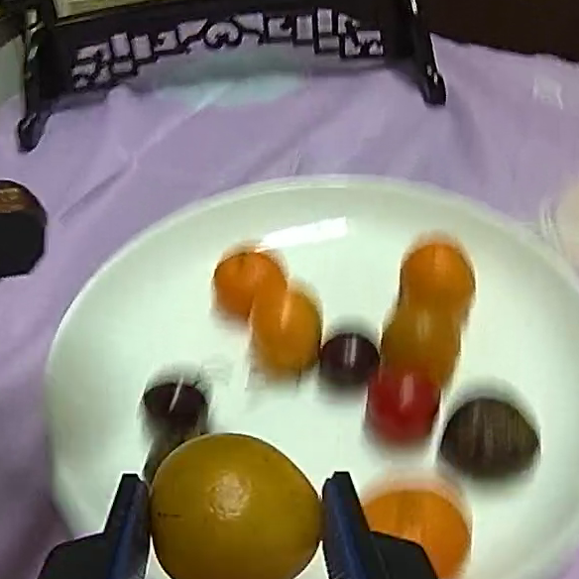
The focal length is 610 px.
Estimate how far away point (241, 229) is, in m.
0.339
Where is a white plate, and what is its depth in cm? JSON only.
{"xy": [537, 340], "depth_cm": 26.8}
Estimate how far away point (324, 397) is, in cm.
27.2
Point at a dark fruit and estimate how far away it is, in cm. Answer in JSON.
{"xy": [488, 439], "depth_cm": 22.0}
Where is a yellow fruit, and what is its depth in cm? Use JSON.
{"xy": [235, 515], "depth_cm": 11.4}
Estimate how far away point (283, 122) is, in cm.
48.6
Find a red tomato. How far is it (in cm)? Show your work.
Position in the image: (400, 407)
Opposite edges: (397, 442), (408, 369)
Size in pixels = sqrt((408 - 397)^2 + (442 - 369)^2) = 74 px
True size: about 3.0 cm
Distance = focal length * true size / size in pixels = 610 * 3.0 / 74 = 24.7 cm
